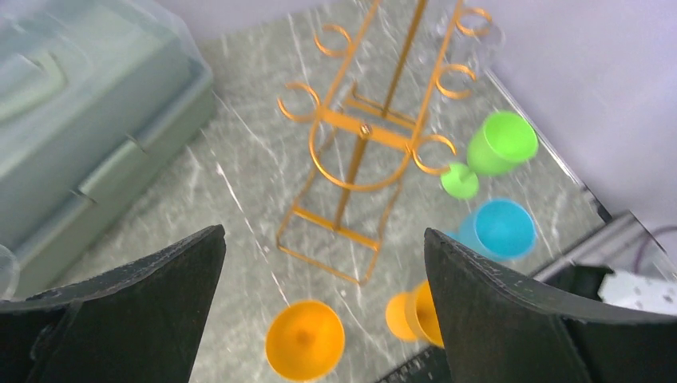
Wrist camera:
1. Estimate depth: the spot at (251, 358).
0.501 m, roughly.
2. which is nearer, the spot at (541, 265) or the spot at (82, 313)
Closer: the spot at (82, 313)
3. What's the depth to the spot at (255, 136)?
The depth is 0.634 m.
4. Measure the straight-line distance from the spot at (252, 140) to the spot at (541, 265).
Roughly 0.569 m.
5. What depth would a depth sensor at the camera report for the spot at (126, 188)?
Estimated at 0.508 m.
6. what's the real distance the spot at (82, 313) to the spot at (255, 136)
The distance is about 0.591 m.
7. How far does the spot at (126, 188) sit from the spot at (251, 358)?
Around 0.312 m.
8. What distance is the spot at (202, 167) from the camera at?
Depth: 0.599 m.
